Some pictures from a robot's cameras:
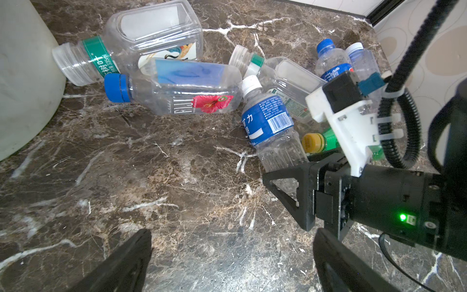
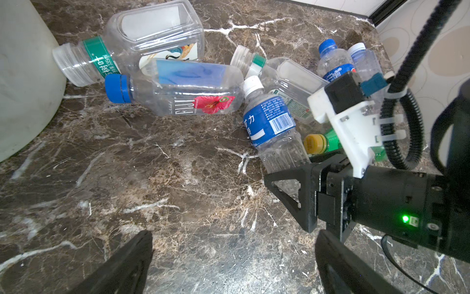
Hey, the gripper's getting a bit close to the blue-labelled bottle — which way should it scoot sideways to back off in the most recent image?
Left.
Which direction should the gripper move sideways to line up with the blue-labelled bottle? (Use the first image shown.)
Right.
